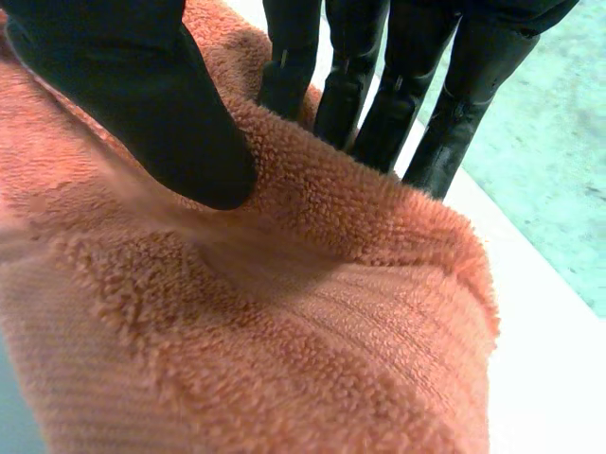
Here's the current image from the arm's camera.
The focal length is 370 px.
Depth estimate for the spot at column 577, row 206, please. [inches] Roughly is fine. 21 in
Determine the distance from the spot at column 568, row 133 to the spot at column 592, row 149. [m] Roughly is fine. 0.04 m
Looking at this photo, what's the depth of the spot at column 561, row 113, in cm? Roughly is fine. 51 cm
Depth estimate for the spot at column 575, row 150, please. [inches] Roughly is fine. 20 in
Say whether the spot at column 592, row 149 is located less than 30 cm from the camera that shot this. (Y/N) N
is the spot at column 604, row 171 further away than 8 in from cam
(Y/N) Y
